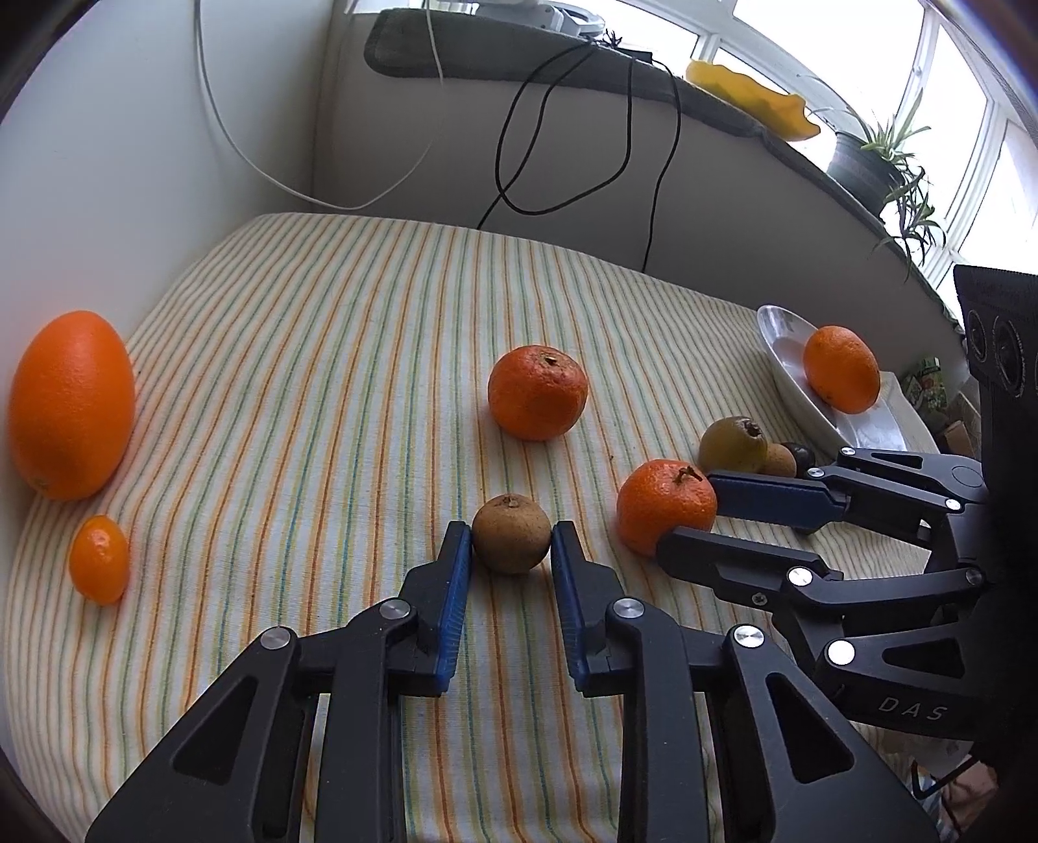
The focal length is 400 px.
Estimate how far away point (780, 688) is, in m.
0.050
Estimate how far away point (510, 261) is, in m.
0.252
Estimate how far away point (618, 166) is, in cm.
34.2
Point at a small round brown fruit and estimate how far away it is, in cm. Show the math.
Position in the image: (510, 525)
Edge pixels: (511, 493), (511, 574)
Size in the image = 574 - 493 = 81 px
True size ≈ 2.4 cm
Depth = focal length × true size / size in the image = 400 × 2.4 / 81 = 11.9 cm
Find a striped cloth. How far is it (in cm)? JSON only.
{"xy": [315, 431], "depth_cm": 13.7}
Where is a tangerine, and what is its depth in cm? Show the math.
Position in the image: (538, 388)
Edge pixels: (488, 392), (587, 392)
Size in the image = 587 - 488 = 99 px
True size ≈ 3.8 cm
Depth = focal length × true size / size in the image = 400 × 3.8 / 99 = 15.4 cm
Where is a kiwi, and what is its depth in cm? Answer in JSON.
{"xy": [733, 443], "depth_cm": 15.8}
